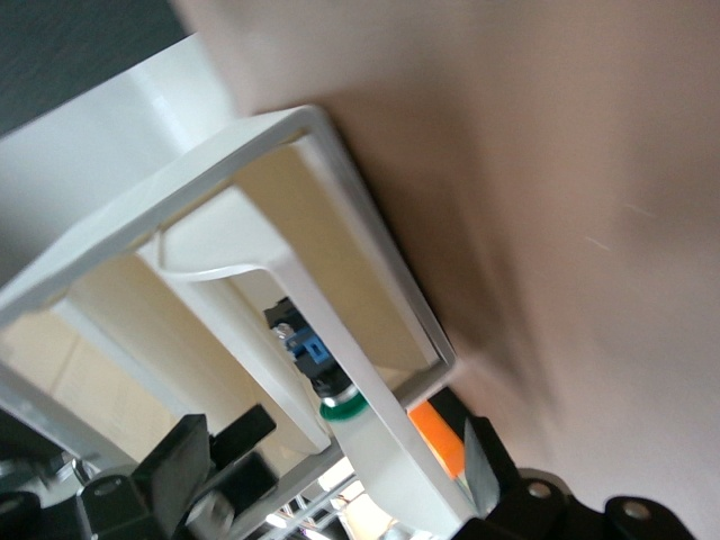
In this image, is the button at x=326, y=388 over 51 cm away from the camera?
Options: Yes | No
No
In this image, is point x=476, y=163 over 8.3 cm away from the camera?
Options: Yes | No
Yes
In this image, is point x=484, y=370 over 60 cm away from the camera?
Options: No | Yes
No
In this image, is point x=551, y=459 over 69 cm away from the camera?
Options: No | Yes
No
In this image, is point x=415, y=502 over 59 cm away from the camera?
Options: Yes | No
No
In this image, is point x=596, y=428 over 20 cm away from the camera?
Options: No | Yes
Yes
